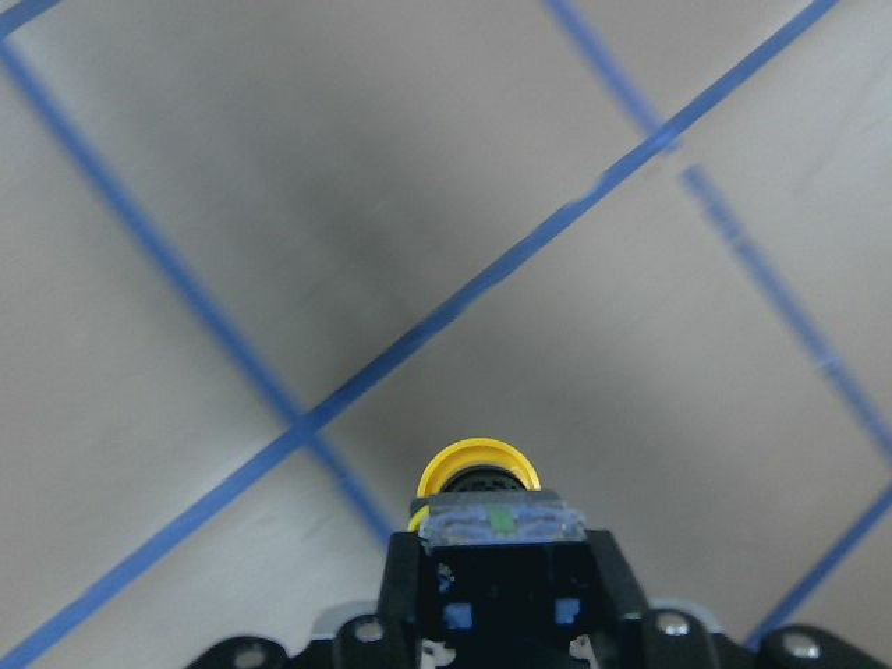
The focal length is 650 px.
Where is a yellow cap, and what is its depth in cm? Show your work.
Pixel: (475, 452)
Edges: (425, 469), (529, 461)
Apparent size = √((529 - 425)² + (469 - 461)²) = 104 px
Actual size ≈ 3.3 cm
Distance = focal length · actual size / apparent size = 650 · 3.3 / 104 = 20.6 cm
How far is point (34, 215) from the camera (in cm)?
29.7
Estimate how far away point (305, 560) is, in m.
0.304
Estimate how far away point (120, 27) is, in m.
0.311
